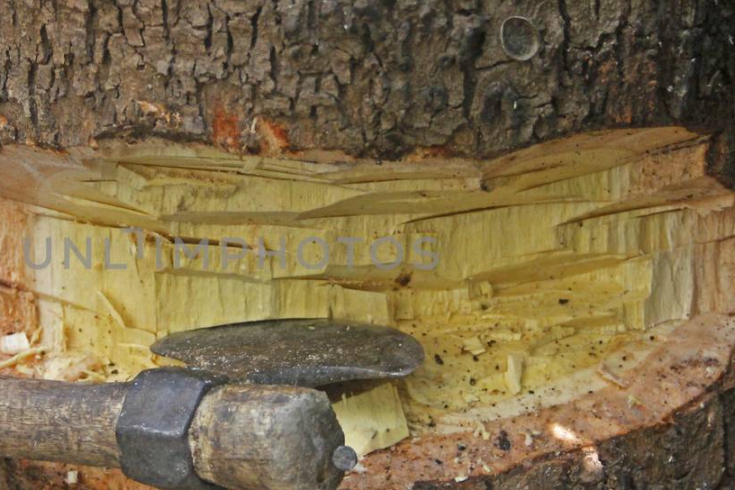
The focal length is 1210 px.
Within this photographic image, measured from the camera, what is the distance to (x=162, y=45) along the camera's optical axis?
162cm

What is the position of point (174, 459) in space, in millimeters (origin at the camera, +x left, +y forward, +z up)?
(243, 1512, -271)

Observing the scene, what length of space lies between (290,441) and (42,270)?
0.71 metres

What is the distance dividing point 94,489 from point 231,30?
73 centimetres

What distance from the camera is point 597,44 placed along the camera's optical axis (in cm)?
166

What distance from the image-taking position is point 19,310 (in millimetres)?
1974

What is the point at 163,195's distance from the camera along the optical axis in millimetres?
1822

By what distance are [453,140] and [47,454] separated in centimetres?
70

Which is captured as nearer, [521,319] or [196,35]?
[196,35]

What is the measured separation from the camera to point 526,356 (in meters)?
1.91

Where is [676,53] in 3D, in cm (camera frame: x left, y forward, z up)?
(-42, 172, 26)

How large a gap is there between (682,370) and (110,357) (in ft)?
2.90

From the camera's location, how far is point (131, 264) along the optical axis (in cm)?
189

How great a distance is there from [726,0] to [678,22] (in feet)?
0.32

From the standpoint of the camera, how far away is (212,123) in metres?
1.63

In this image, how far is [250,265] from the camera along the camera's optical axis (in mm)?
1872

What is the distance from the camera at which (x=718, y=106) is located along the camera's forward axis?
70.7 inches

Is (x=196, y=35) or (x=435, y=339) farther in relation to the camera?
(x=435, y=339)

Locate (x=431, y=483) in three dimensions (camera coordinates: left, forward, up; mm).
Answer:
(-91, 1767, -343)

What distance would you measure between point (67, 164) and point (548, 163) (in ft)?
2.31

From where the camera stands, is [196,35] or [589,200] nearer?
[196,35]
